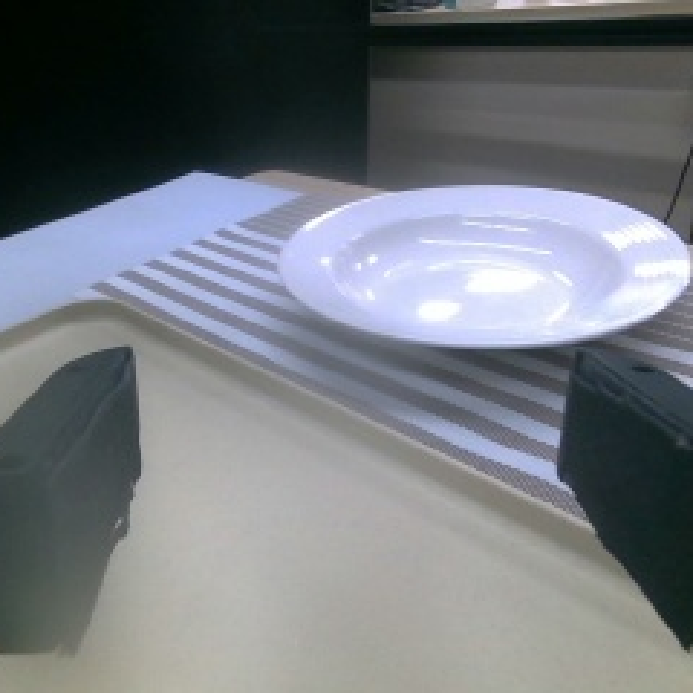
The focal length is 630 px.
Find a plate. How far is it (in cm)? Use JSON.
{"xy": [466, 267], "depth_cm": 38.1}
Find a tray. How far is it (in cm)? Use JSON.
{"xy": [333, 567], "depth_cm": 20.6}
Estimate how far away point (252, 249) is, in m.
0.459
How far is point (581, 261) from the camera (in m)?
0.352
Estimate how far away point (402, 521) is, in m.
0.220
